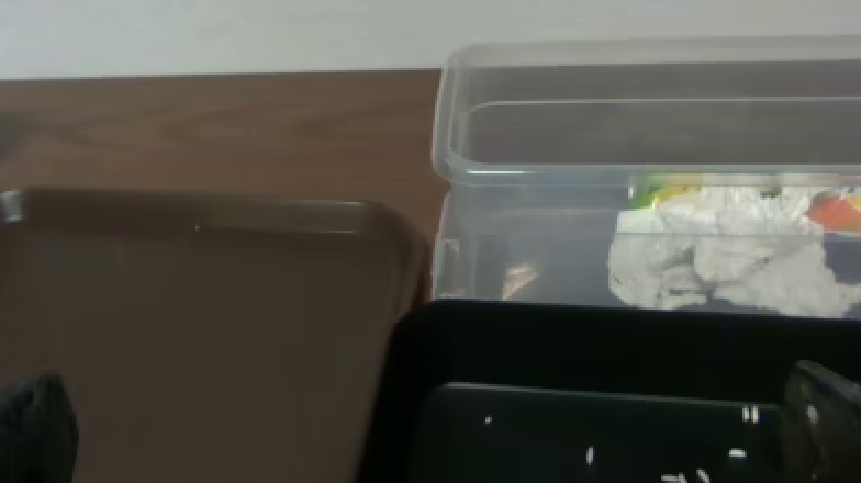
Measured at the fingertips, my distance to the tub @ column 767, row 128 is 0.345 m.
Measured at the fingertips, my distance to the black tray @ column 596, row 352 is 0.221 m.
